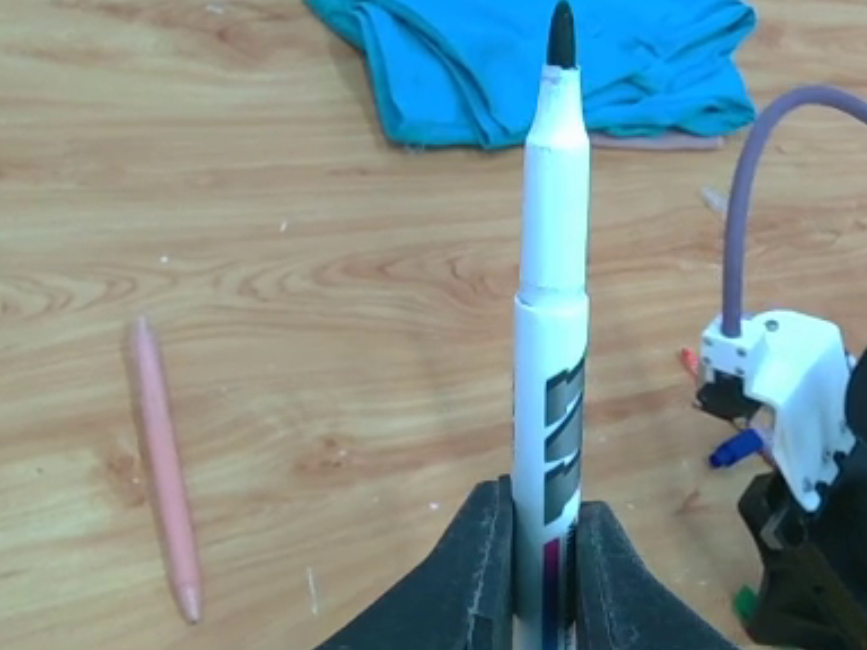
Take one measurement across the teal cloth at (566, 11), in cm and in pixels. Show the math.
True size ≈ 30.9 cm
Edge pixels: (308, 2), (755, 18)
Apparent size = sqrt((755 - 308)^2 + (18 - 2)^2) = 447 px
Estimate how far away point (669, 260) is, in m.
0.565
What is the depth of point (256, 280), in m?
0.453
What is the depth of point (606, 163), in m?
0.585
